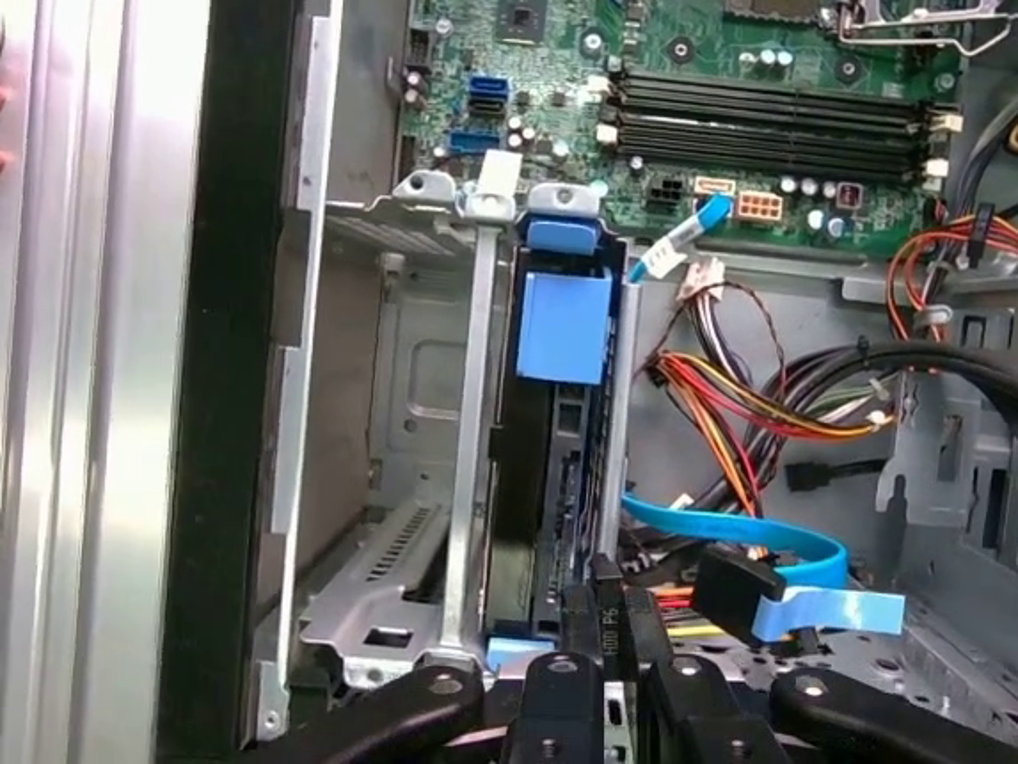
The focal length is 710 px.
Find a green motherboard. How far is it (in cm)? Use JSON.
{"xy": [617, 18], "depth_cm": 30.7}
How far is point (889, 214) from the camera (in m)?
0.312
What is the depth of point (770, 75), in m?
0.309
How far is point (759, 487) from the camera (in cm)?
26.6
